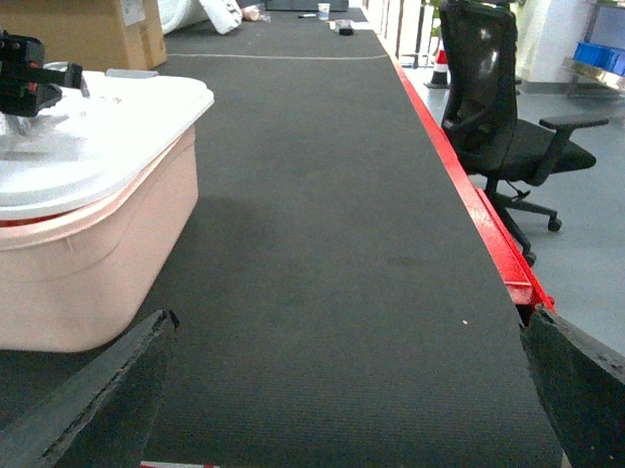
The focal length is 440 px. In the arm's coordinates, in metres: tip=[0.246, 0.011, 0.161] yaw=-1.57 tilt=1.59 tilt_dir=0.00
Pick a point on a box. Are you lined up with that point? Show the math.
Box: pixel (64, 270)
Going straight down, the gripper lands: below the image
Gap right in the image ≈ -0.178 m
Gap up in the image ≈ 0.164 m
Image right, in the arm's axes = (cos(yaw), sin(yaw)) = (cos(-1.57), sin(-1.57)) = (0.001, -1.000)
Image up, in the arm's axes = (-sin(yaw), cos(yaw)) = (1.000, 0.001)
Move = gap right × image right + gap up × image up = -0.178 × (0.001, -1.000) + 0.164 × (1.000, 0.001) = (0.164, 0.178) m
Goal = tip + move = (0.246, 0.011) + (0.164, 0.178) = (0.410, 0.189) m
Length of the move = √(0.164² + 0.178²) = 0.242 m
Lined up (within 0.02 m)? 0.242 ≥ 0.02, so no
